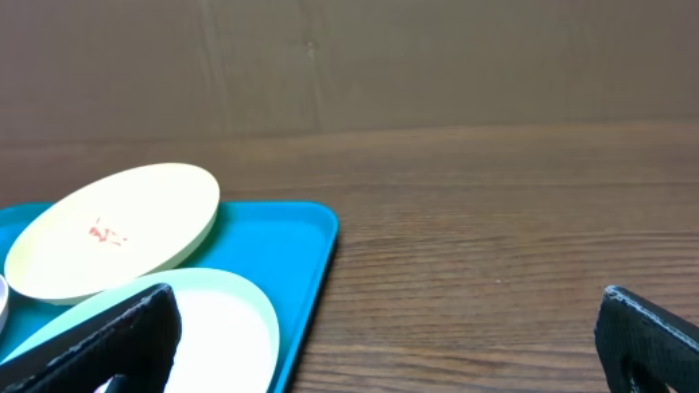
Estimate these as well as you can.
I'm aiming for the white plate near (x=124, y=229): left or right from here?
left
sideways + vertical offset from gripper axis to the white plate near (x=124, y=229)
left 26.7 cm; down 18.6 cm
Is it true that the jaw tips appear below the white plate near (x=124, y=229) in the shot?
yes
